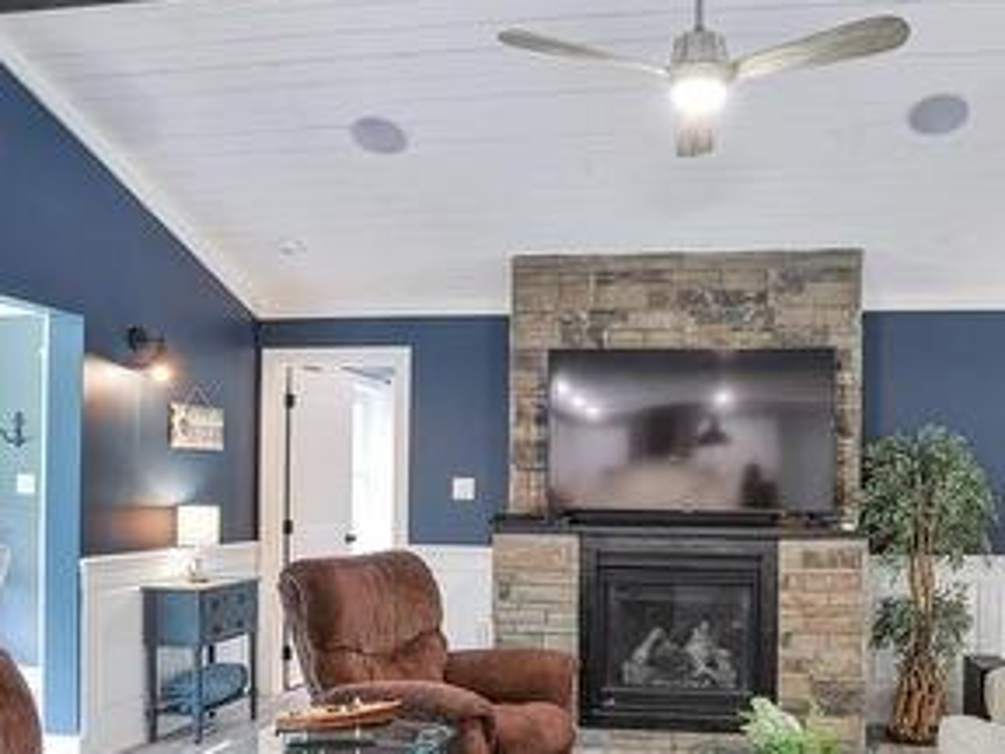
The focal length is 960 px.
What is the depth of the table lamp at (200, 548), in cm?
479.7
